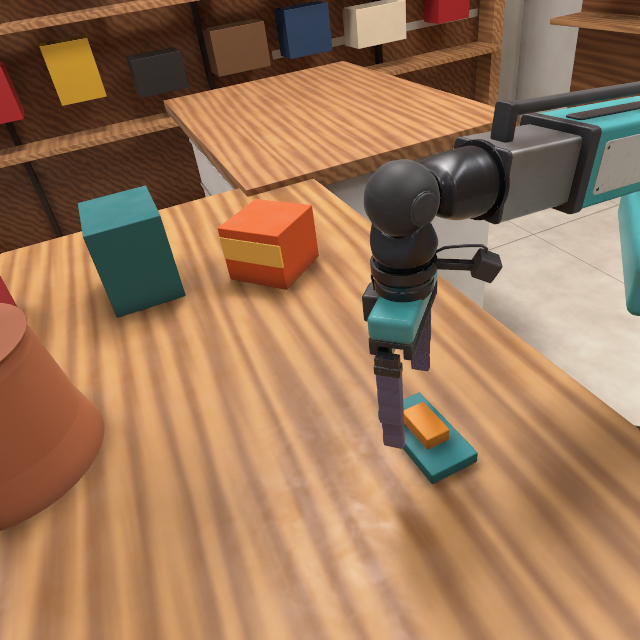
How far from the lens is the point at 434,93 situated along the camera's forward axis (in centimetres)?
202.0

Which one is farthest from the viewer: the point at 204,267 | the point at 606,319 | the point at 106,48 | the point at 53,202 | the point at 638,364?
the point at 53,202

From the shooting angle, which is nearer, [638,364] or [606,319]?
[638,364]

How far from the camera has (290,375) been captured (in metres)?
0.862

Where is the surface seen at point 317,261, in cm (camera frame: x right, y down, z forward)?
(-0.5, -12.5, 114.6)

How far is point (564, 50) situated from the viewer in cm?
368.8

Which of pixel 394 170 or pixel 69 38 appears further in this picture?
pixel 69 38

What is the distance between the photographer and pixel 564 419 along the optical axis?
2.374 feet

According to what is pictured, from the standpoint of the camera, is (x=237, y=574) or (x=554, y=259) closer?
(x=237, y=574)

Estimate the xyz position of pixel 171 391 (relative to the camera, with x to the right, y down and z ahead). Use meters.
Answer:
(-0.239, 0.115, 0.865)

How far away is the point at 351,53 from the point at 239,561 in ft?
11.168

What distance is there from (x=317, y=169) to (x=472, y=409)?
0.975 metres

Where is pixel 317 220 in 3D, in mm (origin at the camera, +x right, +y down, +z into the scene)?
(-6, -242, 1307)

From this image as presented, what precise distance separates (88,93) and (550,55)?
3.097 metres

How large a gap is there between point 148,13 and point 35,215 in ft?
4.234

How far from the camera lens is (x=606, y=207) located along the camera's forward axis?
3.020 meters

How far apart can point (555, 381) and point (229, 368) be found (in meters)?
0.506

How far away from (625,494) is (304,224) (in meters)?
0.716

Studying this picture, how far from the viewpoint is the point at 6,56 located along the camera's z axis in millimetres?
2700

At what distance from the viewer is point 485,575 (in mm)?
568

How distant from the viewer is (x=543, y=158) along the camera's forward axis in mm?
551

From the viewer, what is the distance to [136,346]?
3.201ft

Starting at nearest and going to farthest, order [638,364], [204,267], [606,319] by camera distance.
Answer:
[204,267]
[638,364]
[606,319]
